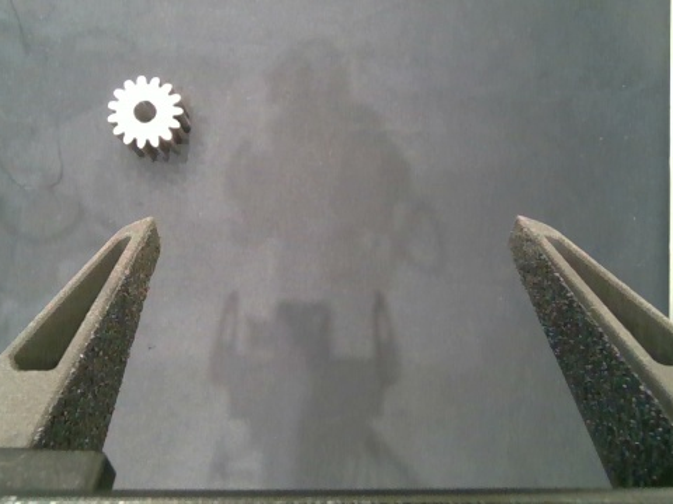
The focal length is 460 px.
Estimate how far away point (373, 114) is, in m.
0.340
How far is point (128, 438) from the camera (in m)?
0.315
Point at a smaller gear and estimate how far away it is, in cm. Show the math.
Position in the image: (150, 118)
Opposite edges: (127, 143), (173, 90)
Size in pixels = sqrt((173 - 127)**2 + (143 - 90)**2) = 70 px
Physical size ~ 4.8 cm
Distance = focal length * physical size / size in pixels = 460 * 4.8 / 70 = 31.5 cm
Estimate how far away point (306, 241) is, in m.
0.331
